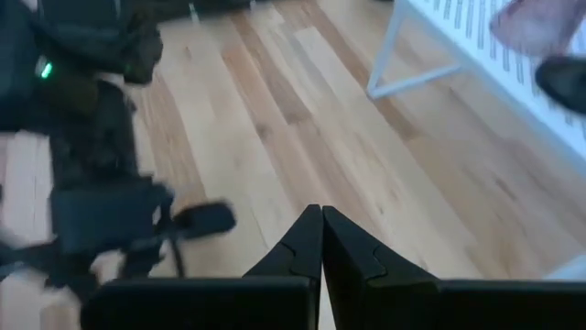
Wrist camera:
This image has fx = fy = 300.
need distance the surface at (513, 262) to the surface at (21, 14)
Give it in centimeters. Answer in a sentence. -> distance from the surface at (513, 262) to the surface at (21, 14) is roughly 47.6 centimeters
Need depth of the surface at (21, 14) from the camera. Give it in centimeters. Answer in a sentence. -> In this image, the depth of the surface at (21, 14) is roughly 17.9 centimeters.
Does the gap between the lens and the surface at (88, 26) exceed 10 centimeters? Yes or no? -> Yes
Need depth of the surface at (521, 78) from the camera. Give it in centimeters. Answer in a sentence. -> Along the camera's viewing axis, the surface at (521, 78) is 25.1 centimeters out.
